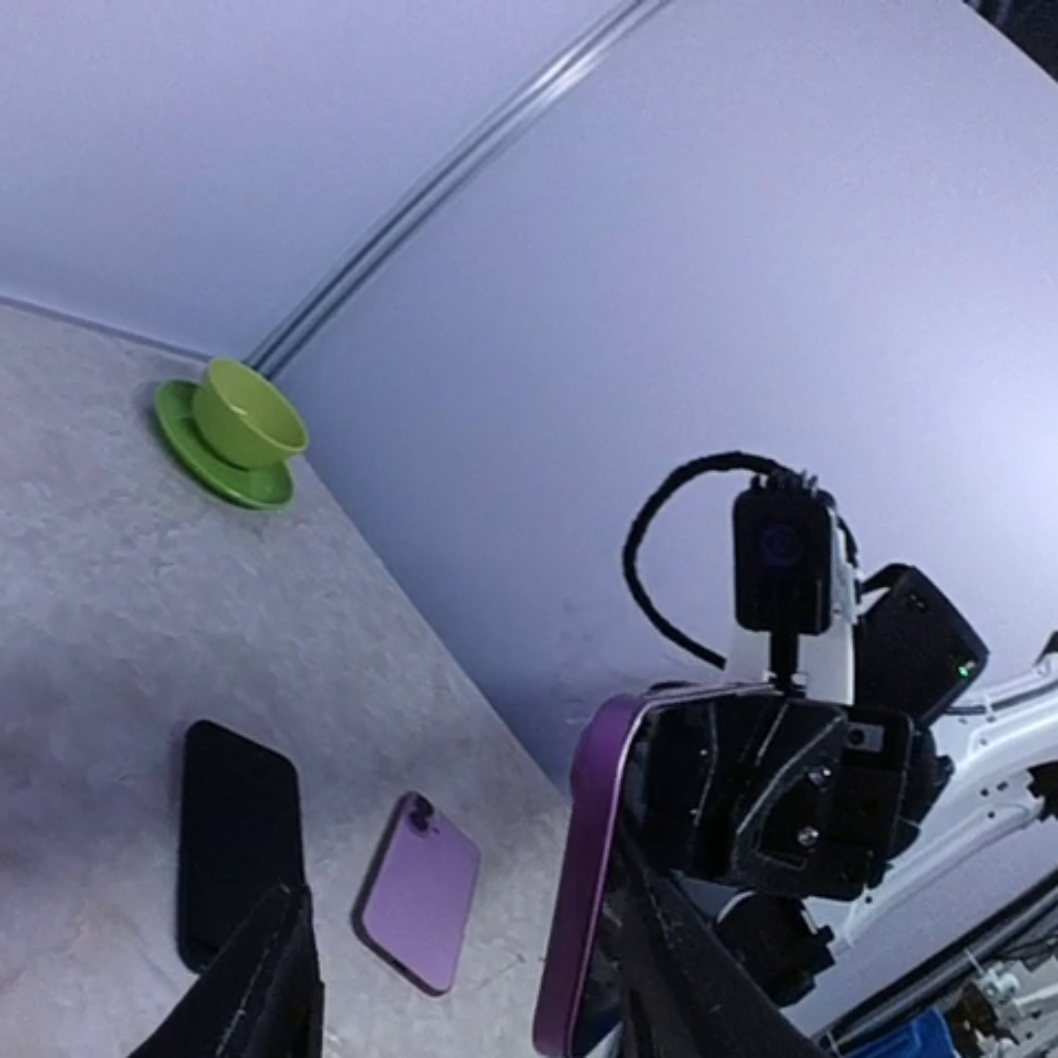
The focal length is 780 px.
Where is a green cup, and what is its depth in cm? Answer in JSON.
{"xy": [233, 429], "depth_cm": 60.7}
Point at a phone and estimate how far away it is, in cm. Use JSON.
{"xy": [420, 889], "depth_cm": 44.0}
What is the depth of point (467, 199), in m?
0.836
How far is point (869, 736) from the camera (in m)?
0.240
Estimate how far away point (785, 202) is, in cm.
70.3
